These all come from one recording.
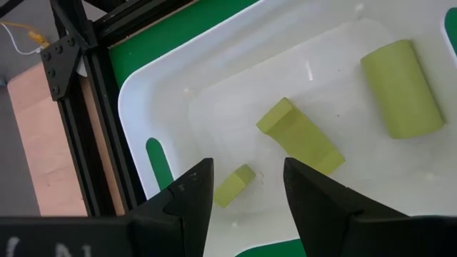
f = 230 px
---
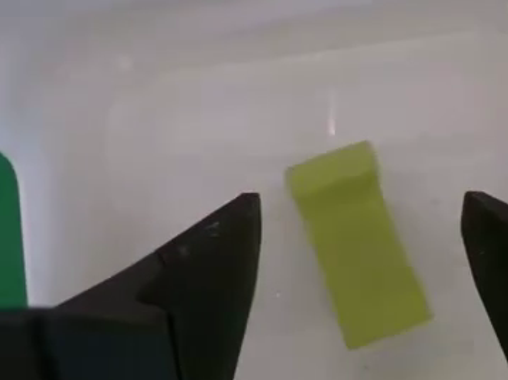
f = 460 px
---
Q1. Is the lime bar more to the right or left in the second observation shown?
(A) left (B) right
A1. B

